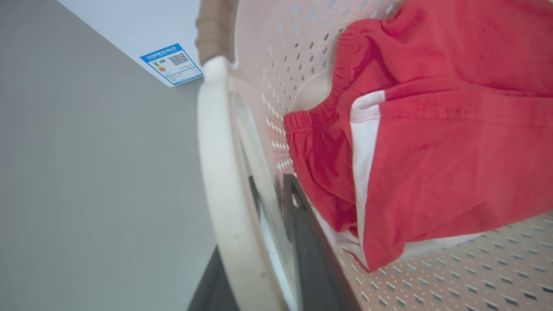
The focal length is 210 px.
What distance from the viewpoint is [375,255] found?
0.478 feet
